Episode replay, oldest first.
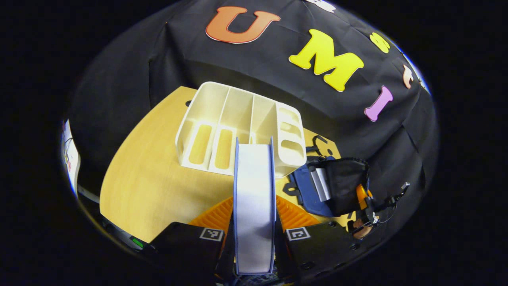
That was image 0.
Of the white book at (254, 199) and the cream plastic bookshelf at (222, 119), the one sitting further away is the cream plastic bookshelf.
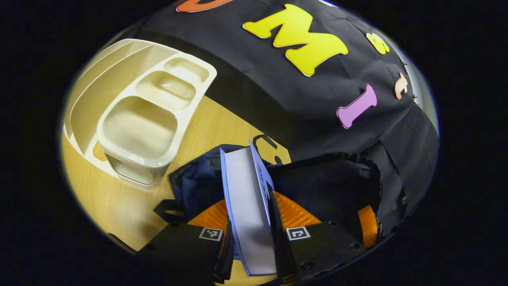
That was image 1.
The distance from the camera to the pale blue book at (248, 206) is 0.104 m.
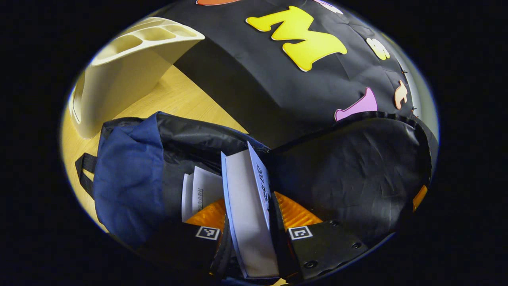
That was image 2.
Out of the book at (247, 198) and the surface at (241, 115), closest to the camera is the book at (247, 198).
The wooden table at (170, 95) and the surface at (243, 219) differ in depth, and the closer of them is the surface at (243, 219).
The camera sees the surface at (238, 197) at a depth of 0.115 m.
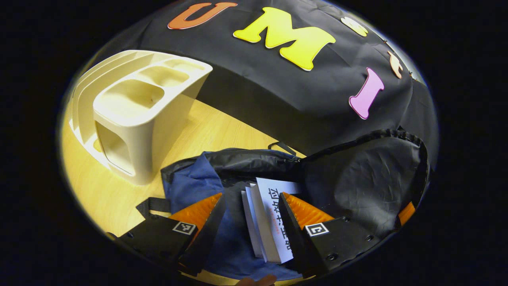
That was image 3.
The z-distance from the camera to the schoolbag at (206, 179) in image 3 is 0.186 m.
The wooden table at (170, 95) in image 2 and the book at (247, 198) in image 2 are 0.334 m apart.
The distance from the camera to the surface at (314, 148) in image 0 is 0.617 m.
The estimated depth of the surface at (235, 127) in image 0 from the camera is 0.483 m.
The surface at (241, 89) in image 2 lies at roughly 0.402 m from the camera.
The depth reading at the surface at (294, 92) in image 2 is 0.398 m.
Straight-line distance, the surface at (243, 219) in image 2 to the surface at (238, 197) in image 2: 0.027 m.
